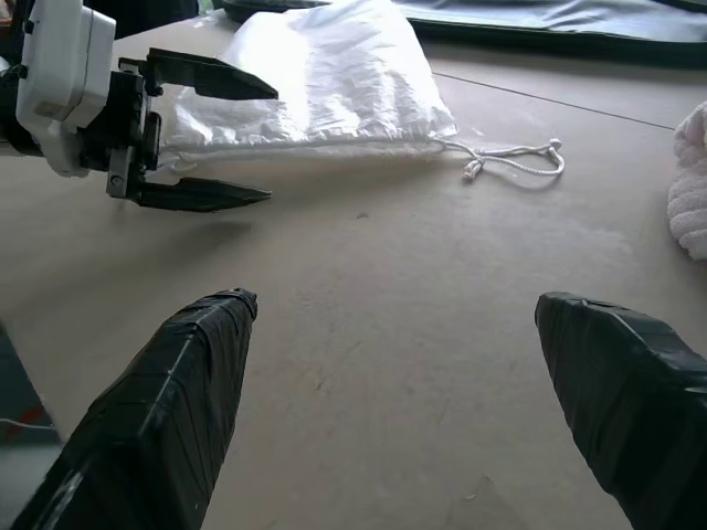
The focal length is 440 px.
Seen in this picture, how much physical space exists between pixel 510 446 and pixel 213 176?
25.1 centimetres

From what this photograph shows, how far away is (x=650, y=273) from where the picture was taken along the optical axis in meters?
0.20

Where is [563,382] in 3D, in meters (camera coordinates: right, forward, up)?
(0.043, 0.087, -0.024)

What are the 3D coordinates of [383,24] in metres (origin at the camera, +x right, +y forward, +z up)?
(0.030, 0.382, 0.212)

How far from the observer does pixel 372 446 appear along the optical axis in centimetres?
15.3

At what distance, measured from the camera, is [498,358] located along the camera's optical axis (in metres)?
0.17

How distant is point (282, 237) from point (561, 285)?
0.15 m

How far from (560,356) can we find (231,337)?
0.07m

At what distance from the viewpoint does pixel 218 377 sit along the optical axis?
7.7cm

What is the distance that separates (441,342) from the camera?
0.605 feet

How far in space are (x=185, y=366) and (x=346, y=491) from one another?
99mm

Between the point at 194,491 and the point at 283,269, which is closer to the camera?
the point at 194,491

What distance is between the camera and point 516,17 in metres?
0.45

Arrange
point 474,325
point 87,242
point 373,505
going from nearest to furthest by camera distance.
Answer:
point 373,505 < point 474,325 < point 87,242

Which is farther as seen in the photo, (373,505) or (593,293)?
(593,293)

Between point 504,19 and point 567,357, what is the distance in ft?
1.53

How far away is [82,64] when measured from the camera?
0.18m

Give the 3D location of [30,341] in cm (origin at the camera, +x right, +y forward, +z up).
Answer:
(-15.5, 20.9, -3.7)

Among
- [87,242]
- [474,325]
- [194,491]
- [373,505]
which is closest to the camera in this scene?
[194,491]

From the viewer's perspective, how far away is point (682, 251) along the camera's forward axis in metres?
0.21

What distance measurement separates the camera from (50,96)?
0.18 m
